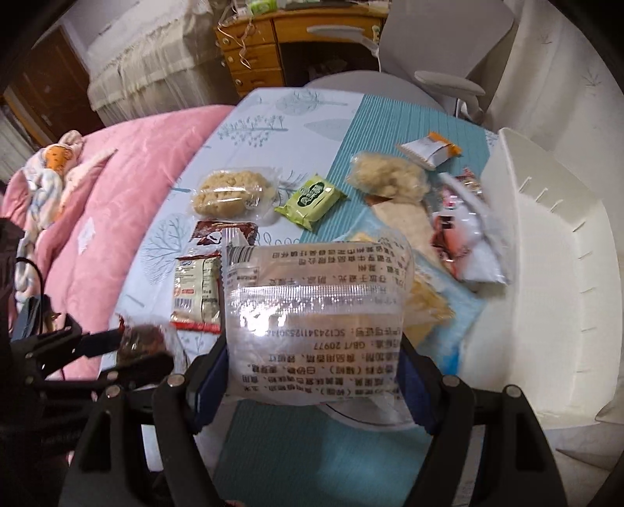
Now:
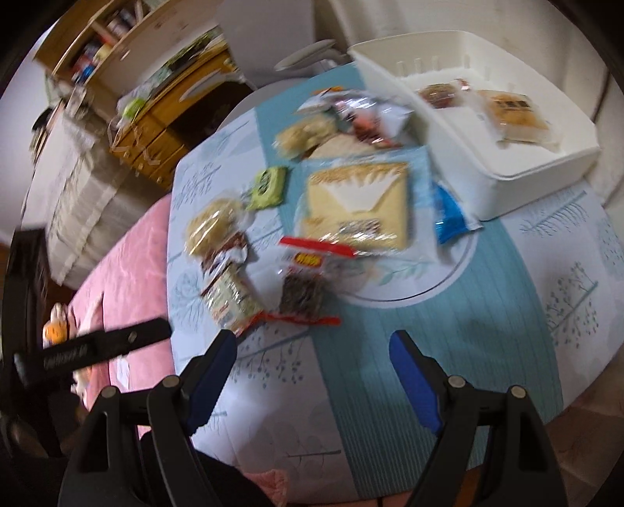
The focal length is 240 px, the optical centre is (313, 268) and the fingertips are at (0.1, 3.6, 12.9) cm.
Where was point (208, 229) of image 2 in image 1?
[224, 199]
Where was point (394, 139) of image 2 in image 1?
[463, 278]
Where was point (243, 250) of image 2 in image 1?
[239, 250]
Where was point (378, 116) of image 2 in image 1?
[472, 249]
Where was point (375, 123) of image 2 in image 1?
[463, 253]
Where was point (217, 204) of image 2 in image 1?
[251, 177]
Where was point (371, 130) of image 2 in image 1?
[453, 252]
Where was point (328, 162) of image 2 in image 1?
[384, 232]
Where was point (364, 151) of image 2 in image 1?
[428, 251]
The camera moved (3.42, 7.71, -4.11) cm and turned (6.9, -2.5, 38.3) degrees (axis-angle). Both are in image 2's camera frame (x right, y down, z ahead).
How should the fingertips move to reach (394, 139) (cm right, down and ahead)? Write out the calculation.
Same point in image 1: (463, 278)
Lens distortion: too large to triangulate
Estimated depth ≈ 21.4 cm
Right of the camera ≈ 8.6 cm
Down from the camera ≈ -13.5 cm
From the fingertips = (right, down, depth) - fingertips = (8.6, -13.5, 21.4) - (0.1, 3.6, 12.9) = (8.5, -17.1, 8.5) cm
Between the fingers? no
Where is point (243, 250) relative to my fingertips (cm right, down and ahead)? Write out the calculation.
Same point in image 1: (239, 250)
Lens distortion: small
Corrected for the turn = (239, 250) rotated by (-6.9, 2.5, -38.3) degrees = (263, 323)
Disparity in y = 323 - 250 = 73 px
Pixels from centre = 323 - 268 = 55 px
Depth = (focal length × move down - pixels from centre × move ahead) / disparity = (240 × 7.71 - 55 × (-4.11)) / 73 = (1850.4 - (-226.05)) / 73 = 2076.45 / 73 = 28.4 cm
Right of the camera ≈ -8.6 cm
Down from the camera ≈ -2.2 cm
From the fingertips = (right, down, depth) - fingertips = (-8.6, -2.2, 28.4) - (0.1, 3.6, 12.9) = (-8.7, -5.8, 15.5) cm
Between the fingers? no
